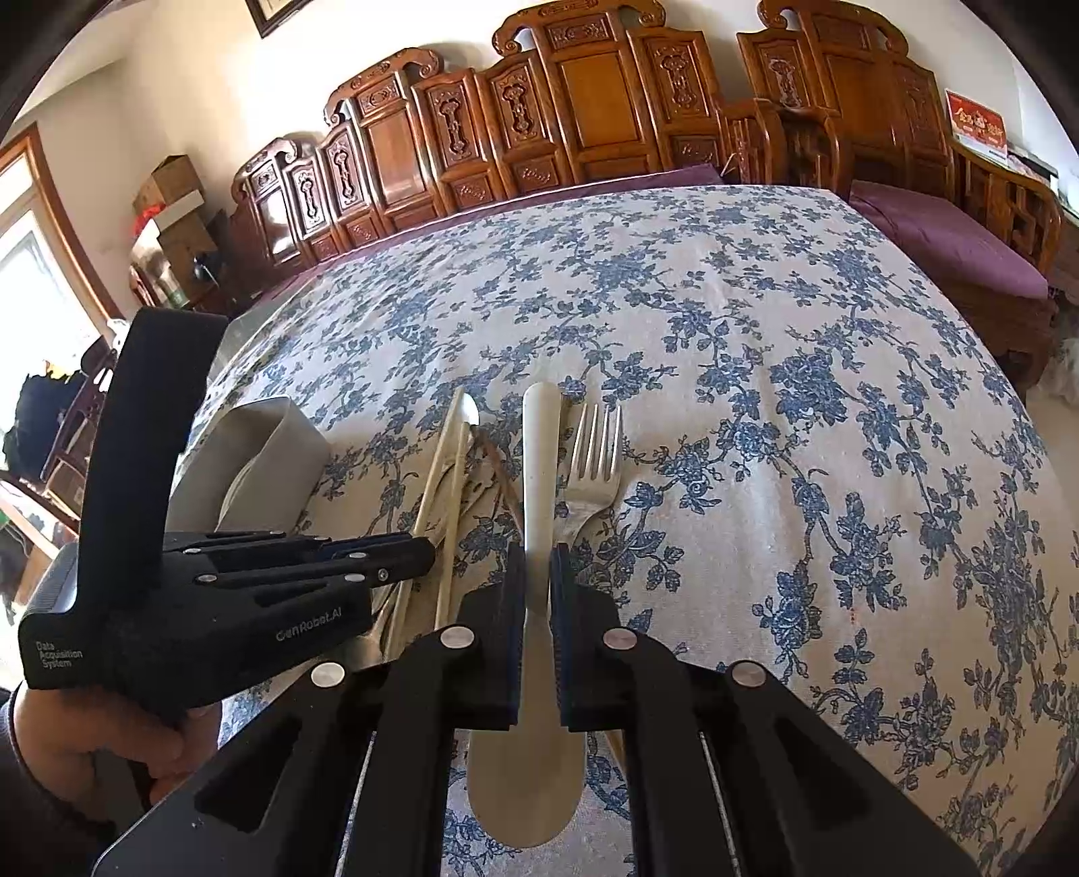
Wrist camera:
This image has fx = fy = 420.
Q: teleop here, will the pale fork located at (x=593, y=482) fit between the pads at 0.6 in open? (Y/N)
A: N
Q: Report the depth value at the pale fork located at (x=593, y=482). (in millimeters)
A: 206
